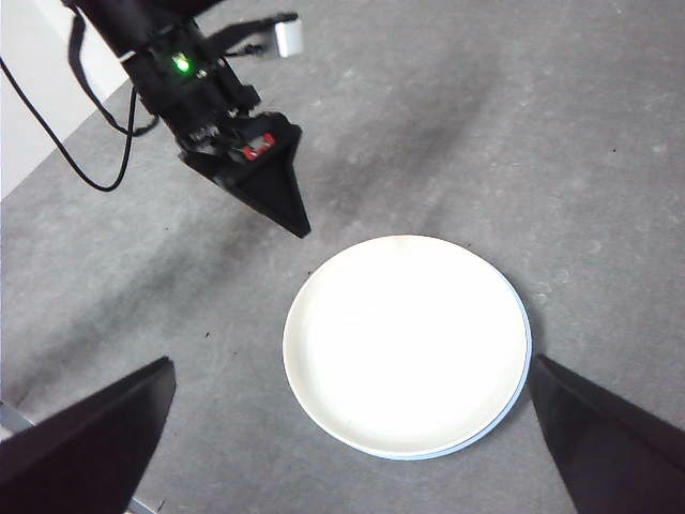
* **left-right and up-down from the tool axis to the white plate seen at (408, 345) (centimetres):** right by 5.1 / down by 15.8
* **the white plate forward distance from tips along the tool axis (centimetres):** 26.6
